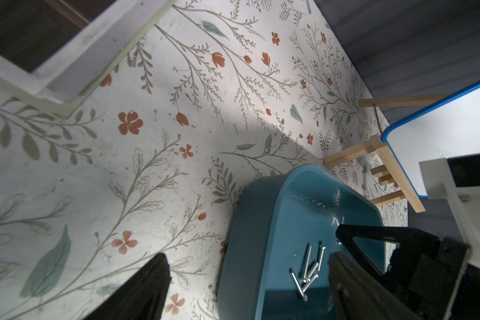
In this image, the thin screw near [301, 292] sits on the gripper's right.
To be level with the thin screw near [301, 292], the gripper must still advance 65 millimeters.
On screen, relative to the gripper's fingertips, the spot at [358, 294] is lower.
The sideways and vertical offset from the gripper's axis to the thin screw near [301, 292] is 67 millimeters right and 146 millimeters down.
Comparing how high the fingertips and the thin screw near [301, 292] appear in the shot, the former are higher.
